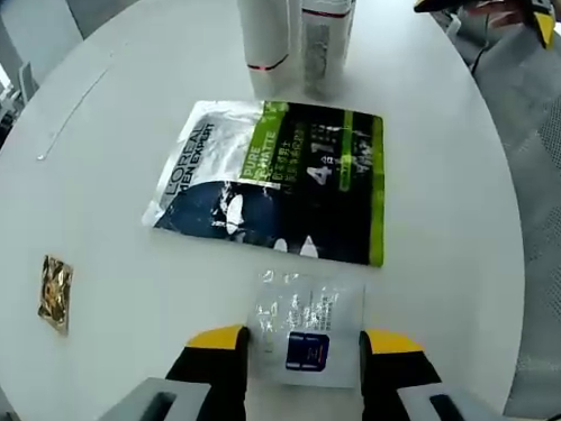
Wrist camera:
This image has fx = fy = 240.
1. Point 491,276 is it farther from camera than point 240,69? Answer yes or no.
no
2. Camera distance of point 215,339? Round it.
approx. 9 centimeters
3. What distance separates point 440,375 from the camera? Round it.
approx. 10 centimeters
4. How far off is point 331,413 from whoever took this picture? Round it.
approx. 10 centimeters
5. Find the distance between point 440,375 and point 491,276. Round it.
approx. 8 centimeters
6. What is the distance between the camera and point 202,72? Round it.
approx. 22 centimeters
7. For this image, determine the depth of point 370,258. Round it.
approx. 13 centimeters
8. Determine the distance from point 240,69 to point 331,413. Round it.
approx. 30 centimeters
